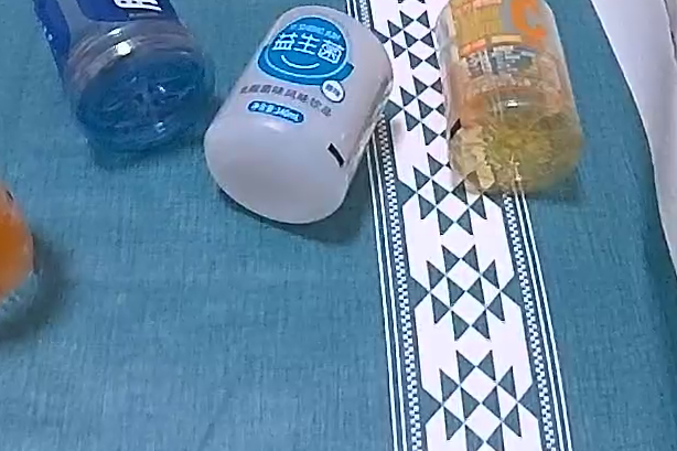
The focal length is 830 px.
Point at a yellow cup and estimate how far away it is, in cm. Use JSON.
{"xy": [514, 87], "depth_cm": 31.4}
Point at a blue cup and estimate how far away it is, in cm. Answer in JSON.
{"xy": [126, 49], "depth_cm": 32.7}
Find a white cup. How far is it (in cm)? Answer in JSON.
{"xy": [299, 115], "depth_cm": 30.5}
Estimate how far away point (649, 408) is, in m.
0.30
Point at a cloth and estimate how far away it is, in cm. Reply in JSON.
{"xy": [219, 374], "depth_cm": 31.5}
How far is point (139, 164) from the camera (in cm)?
36.9
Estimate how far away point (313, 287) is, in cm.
33.4
